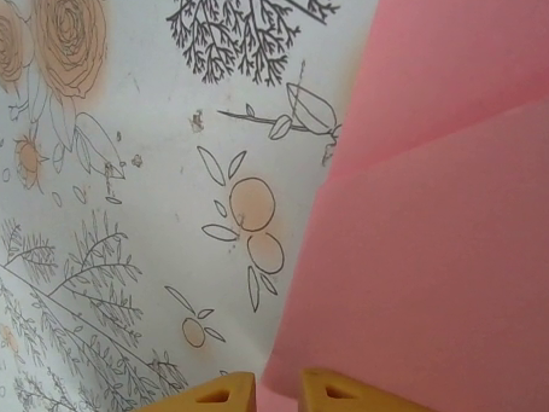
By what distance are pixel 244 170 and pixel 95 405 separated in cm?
12.3

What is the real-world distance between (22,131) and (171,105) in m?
0.083

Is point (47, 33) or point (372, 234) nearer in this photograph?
point (372, 234)

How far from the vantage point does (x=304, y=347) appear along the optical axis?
0.091 m

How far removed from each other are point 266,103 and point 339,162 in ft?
0.063

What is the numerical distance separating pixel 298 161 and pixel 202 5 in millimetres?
37

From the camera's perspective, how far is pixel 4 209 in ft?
0.614

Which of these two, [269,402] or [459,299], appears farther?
[269,402]

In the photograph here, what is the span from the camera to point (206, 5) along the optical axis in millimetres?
94

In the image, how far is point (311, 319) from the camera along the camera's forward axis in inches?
3.45

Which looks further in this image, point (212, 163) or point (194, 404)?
point (212, 163)

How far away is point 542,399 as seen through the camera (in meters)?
0.062

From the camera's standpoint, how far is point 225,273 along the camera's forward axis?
10.6 cm

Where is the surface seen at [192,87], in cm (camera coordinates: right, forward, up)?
(-1.7, 10.1, 2.5)

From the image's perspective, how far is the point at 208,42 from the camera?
0.313 ft

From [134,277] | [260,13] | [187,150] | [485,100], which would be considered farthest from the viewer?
[134,277]

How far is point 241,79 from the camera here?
0.300 ft

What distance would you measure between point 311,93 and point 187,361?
79 mm

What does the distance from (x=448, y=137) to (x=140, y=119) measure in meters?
0.076

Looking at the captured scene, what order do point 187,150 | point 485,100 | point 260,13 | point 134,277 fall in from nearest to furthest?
point 485,100 → point 260,13 → point 187,150 → point 134,277

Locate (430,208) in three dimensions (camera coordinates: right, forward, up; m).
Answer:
(0.022, 0.068, 0.000)

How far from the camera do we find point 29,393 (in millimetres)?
215

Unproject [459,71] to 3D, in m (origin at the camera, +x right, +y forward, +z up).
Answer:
(0.025, 0.064, 0.018)
